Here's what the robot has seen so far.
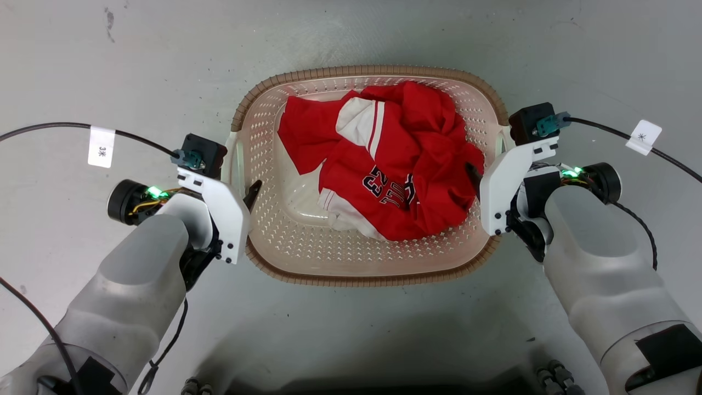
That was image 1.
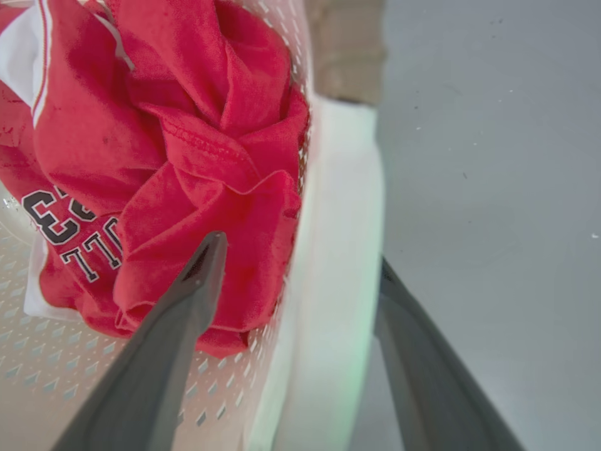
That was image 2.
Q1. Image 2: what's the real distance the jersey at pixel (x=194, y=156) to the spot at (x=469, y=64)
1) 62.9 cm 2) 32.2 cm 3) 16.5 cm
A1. 3

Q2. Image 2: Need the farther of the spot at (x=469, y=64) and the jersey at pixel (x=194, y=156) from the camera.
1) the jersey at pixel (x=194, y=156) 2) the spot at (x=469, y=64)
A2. 2

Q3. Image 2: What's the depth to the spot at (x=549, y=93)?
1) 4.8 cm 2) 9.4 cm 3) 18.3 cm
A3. 3

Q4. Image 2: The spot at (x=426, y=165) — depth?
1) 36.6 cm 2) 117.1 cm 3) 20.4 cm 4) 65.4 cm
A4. 3

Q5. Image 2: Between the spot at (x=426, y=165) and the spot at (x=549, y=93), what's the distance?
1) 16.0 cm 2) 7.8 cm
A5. 2

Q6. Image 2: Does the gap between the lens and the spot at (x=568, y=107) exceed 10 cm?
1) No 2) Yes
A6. 2

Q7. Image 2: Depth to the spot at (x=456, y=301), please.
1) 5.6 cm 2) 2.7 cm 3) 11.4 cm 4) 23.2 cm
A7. 4

